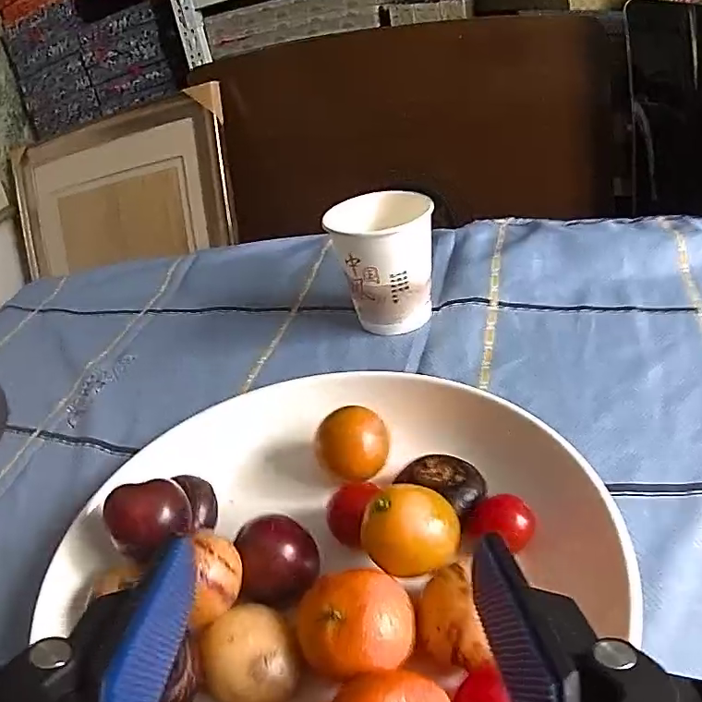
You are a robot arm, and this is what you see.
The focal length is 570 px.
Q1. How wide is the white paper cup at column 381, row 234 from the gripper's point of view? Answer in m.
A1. 0.059 m.

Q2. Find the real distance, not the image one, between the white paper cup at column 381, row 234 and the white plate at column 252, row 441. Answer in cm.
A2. 14.8 cm.

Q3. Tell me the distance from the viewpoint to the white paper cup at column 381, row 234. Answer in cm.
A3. 33.9 cm.

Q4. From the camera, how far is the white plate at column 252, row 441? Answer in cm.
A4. 30.7 cm.

